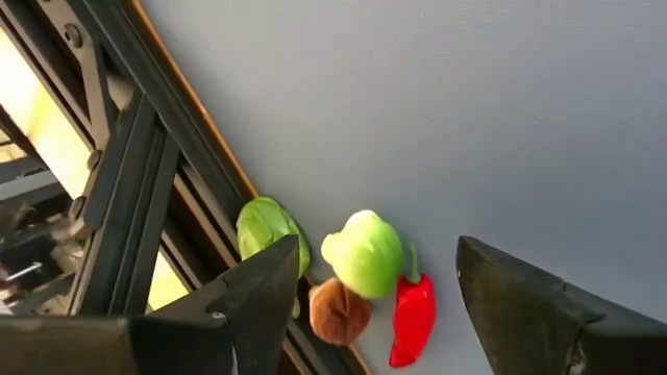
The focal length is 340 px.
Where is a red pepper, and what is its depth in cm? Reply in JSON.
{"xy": [413, 322], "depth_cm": 15.1}
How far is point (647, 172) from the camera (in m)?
0.095
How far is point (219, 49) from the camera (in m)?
0.156
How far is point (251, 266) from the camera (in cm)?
8.1
